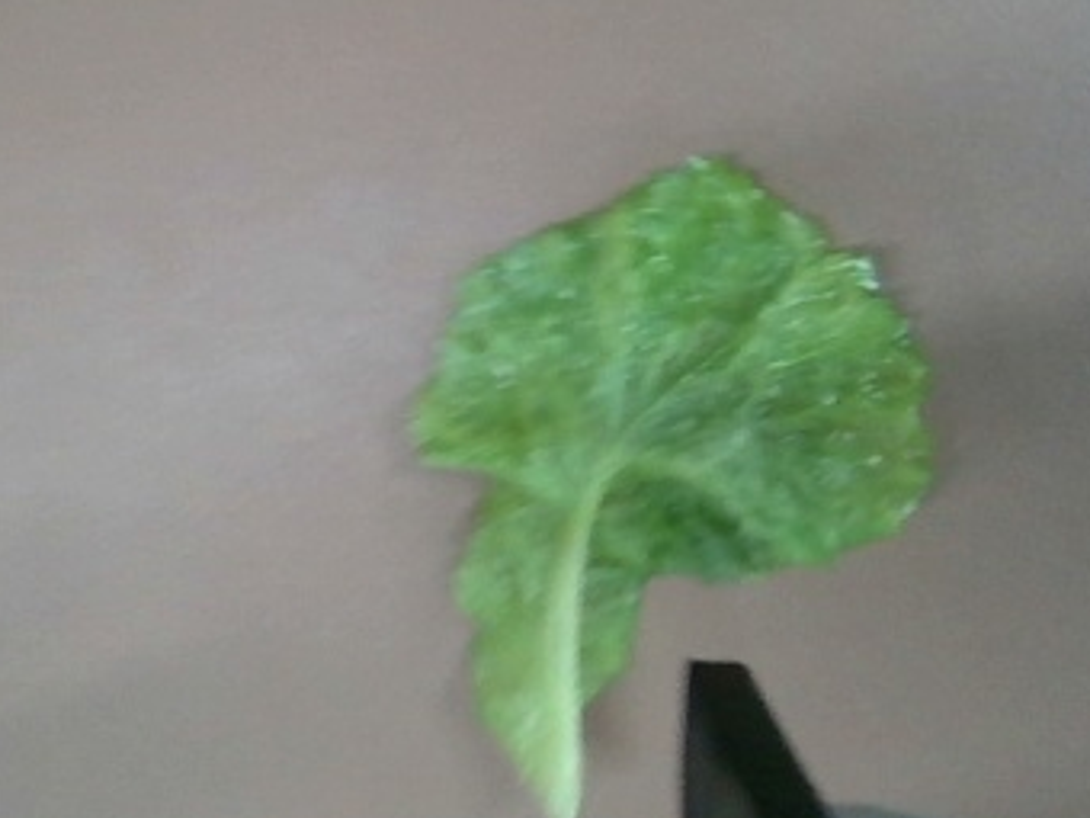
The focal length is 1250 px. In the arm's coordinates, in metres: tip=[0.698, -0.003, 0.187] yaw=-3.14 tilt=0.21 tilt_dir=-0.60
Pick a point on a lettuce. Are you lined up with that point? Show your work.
Lettuce: at (684, 386)
Spot straight below the gripper: (484, 510)
Gap right in the image ~ 0.053 m
Gap up in the image ~ 0.034 m
Image right, in the arm's axes = (cos(yaw), sin(yaw)) = (cos(-3.14), sin(-3.14)) = (-1.000, -0.002)
Image up, in the arm's axes = (-sin(yaw), cos(yaw)) = (0.002, -1.000)
Move = gap right * image right + gap up * image up = 0.053 * (-1.000, -0.002) + 0.034 * (0.002, -1.000) = (-0.053, -0.034) m
Target = tip + move = (0.698, -0.003) + (-0.053, -0.034) = (0.645, -0.037) m
Distance to move = sqrt((-0.053)**2 + (-0.034)**2) = 0.063 m
Lined up (within 0.02 m)? 0.063 >= 0.02, so no
